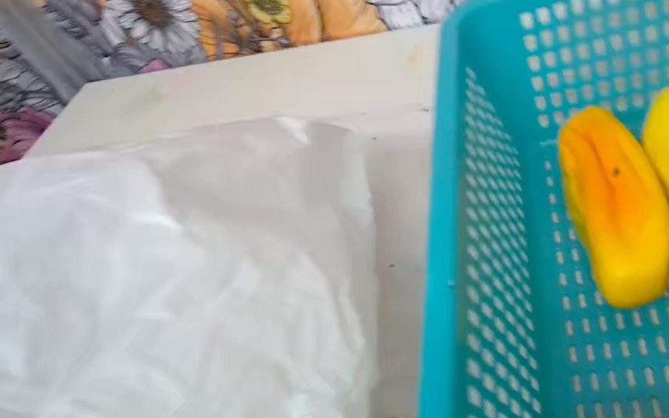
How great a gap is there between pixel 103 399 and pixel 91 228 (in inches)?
2.47

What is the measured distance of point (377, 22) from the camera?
0.582 meters

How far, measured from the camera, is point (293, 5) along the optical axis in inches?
24.00

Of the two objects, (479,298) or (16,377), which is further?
(479,298)

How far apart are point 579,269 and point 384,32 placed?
0.363 metres

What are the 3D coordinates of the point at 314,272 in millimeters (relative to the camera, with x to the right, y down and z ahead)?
(-6, 24, 215)

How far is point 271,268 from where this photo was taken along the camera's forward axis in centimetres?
21.3

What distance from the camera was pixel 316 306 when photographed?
20.7 centimetres

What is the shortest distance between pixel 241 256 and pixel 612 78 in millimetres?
273

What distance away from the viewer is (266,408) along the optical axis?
0.187 m

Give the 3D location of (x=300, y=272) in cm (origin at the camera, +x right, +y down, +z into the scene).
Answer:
(-1.2, 2.4, 21.4)

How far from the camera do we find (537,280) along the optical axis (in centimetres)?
28.9

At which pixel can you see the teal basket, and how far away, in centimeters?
(444, 294), 19.8 centimeters

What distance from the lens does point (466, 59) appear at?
30.3 cm

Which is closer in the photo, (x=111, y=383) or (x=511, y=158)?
(x=111, y=383)

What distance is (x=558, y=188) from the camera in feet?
1.062

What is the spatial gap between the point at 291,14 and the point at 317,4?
39 mm

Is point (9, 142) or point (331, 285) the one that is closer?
point (331, 285)
